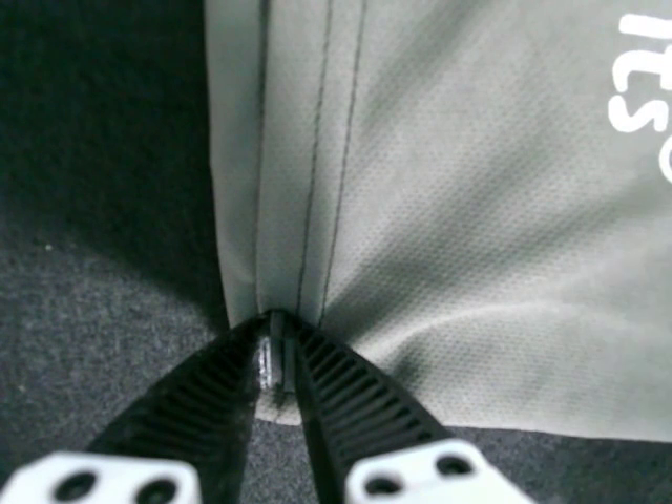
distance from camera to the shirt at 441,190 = 0.126 m
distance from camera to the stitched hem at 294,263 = 0.125 m
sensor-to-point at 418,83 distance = 0.119 m
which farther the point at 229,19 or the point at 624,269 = the point at 624,269
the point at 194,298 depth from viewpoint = 0.142 m
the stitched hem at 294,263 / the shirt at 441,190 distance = 0.043 m
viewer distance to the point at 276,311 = 0.129 m
